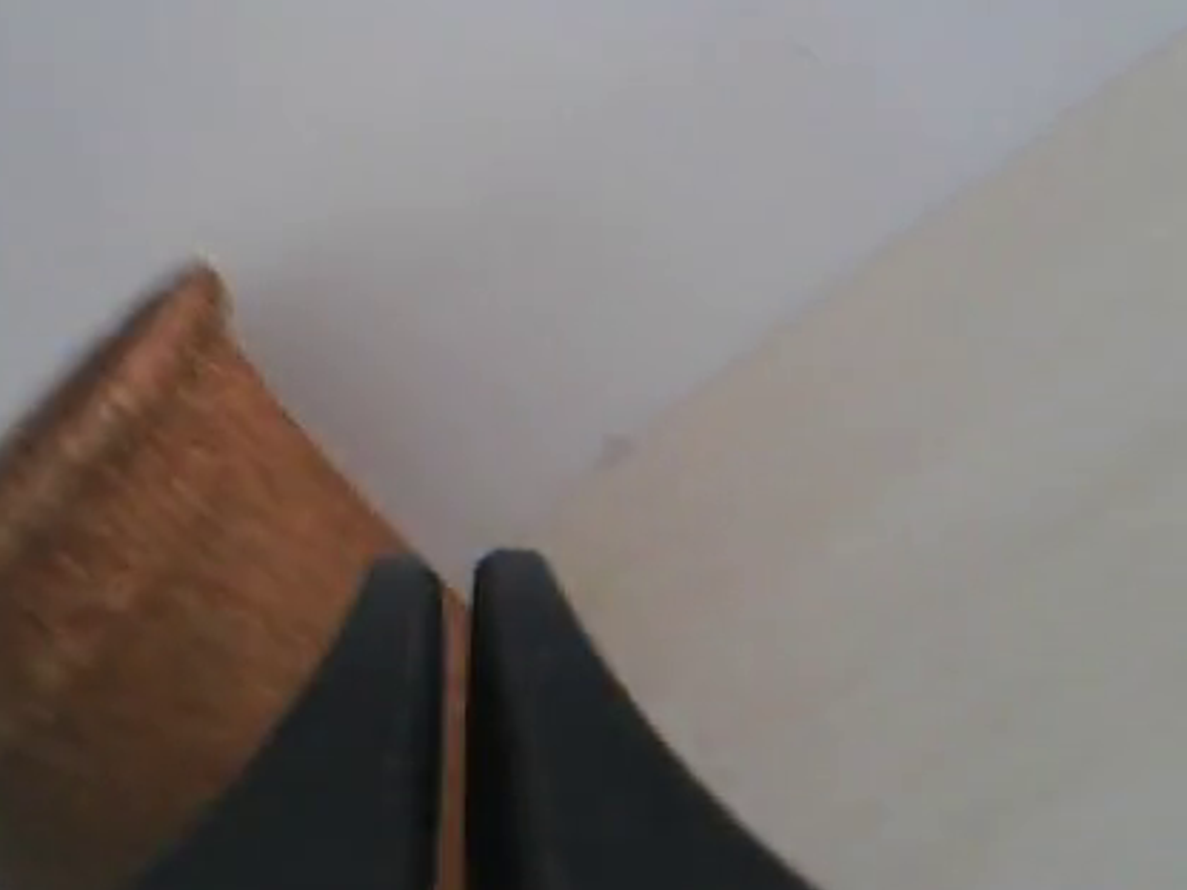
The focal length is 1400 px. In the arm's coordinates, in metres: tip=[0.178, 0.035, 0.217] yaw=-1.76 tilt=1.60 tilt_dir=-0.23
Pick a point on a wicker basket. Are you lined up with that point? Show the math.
Wicker basket: at (69, 666)
Going straight down, the gripper lands: below the image
Gap right in the image ~ -0.239 m
Gap up in the image ~ 0.321 m
Image right, in the arm's axes = (cos(yaw), sin(yaw)) = (cos(-1.76), sin(-1.76)) = (-0.188, -0.982)
Image up, in the arm's axes = (-sin(yaw), cos(yaw)) = (0.982, -0.188)
Move = gap right * image right + gap up * image up = -0.239 * (-0.188, -0.982) + 0.321 * (0.982, -0.188) = (0.360, 0.174) m
Goal = tip + move = (0.178, 0.035) + (0.360, 0.174) = (0.538, 0.209) m
Length of the move = sqrt(0.360**2 + 0.174**2) = 0.400 m
Lined up (within 0.02 m)? 0.400 >= 0.02, so no
